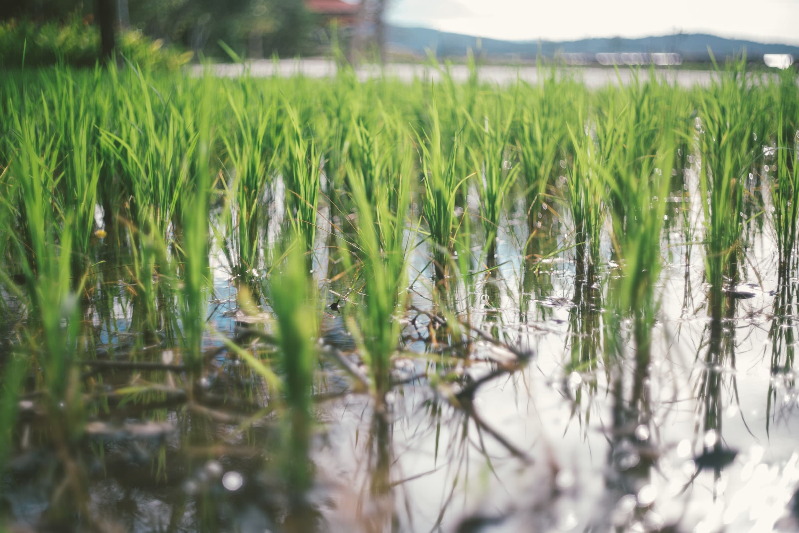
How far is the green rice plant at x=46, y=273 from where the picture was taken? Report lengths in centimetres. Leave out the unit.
72.6

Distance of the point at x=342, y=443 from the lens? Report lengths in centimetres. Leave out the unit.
67.6

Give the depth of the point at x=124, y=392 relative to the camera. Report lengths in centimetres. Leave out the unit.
73.1

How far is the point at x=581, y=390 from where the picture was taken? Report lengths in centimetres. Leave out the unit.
75.1

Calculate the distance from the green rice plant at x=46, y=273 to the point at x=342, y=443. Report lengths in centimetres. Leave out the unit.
32.2

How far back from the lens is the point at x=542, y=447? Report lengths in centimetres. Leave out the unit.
67.2

